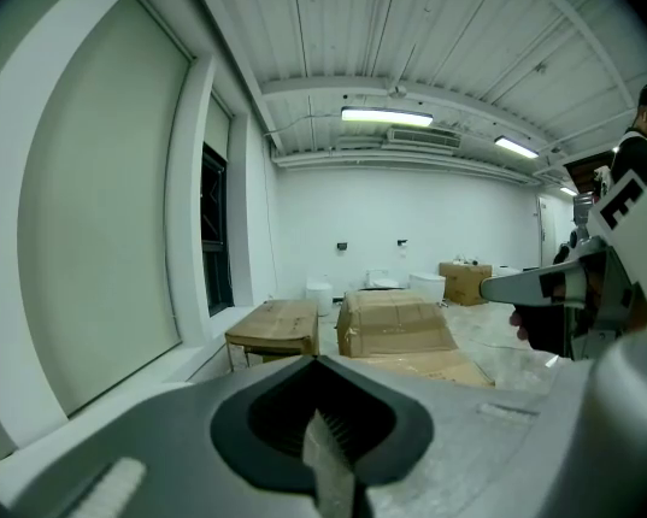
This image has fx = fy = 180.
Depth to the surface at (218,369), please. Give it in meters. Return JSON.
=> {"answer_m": 1.0}
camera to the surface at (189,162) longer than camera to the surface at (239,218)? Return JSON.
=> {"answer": false}
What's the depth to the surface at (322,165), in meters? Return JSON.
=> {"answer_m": 2.9}
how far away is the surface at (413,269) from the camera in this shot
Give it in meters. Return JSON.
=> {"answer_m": 3.0}
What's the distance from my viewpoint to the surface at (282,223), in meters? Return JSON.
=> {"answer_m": 2.9}
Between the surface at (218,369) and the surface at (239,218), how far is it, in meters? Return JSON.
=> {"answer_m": 1.3}
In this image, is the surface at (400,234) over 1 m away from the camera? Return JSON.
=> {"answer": true}
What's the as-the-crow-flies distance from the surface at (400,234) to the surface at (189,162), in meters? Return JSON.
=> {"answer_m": 2.9}
